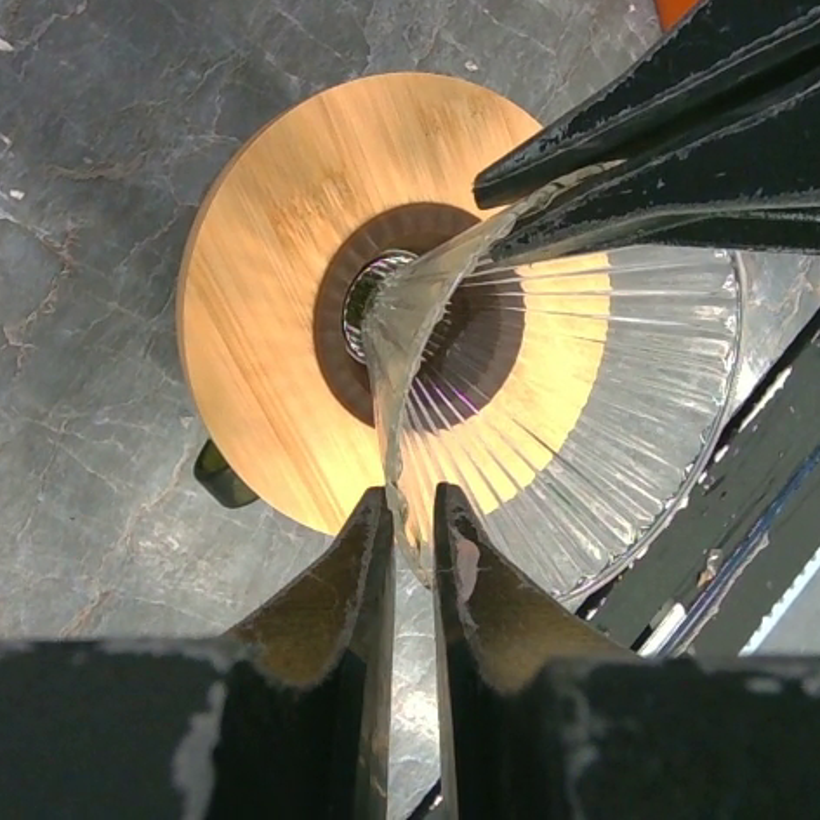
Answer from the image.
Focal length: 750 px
<question>How far are the tips of the gripper jaws from the round wooden collar? Round it. Spell it out.</question>
<answer>eight centimetres</answer>
